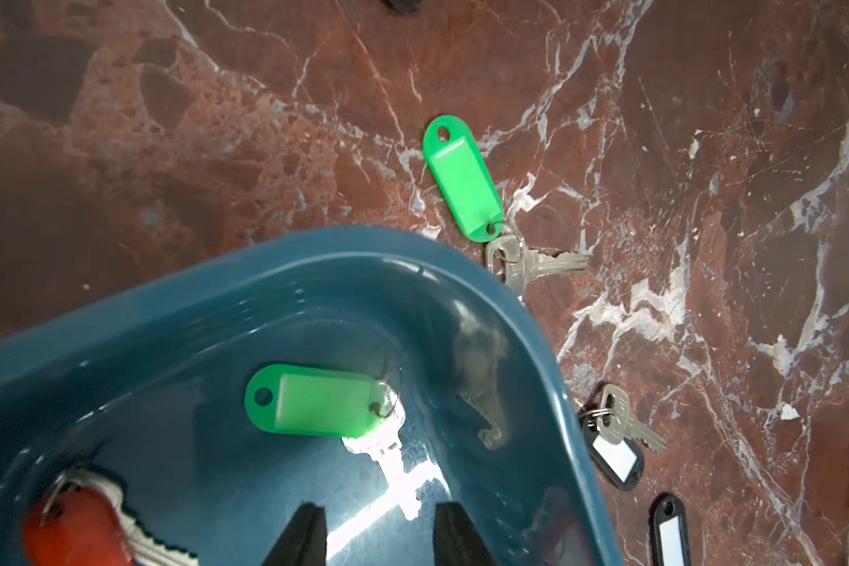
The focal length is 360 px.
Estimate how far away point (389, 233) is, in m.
0.068
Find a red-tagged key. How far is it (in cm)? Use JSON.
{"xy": [84, 554], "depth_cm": 10.6}
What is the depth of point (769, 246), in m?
0.201
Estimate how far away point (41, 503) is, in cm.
10.4
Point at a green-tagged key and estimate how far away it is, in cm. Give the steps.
Pixel: (313, 400)
Endpoints: (245, 395), (392, 408)
Apparent span = sqrt((392 - 245)^2 + (408 - 395)^2) = 148 px
Physical span ≈ 5.2 cm
Depth = focal length * physical span / apparent span = 360 * 5.2 / 148 = 12.6 cm
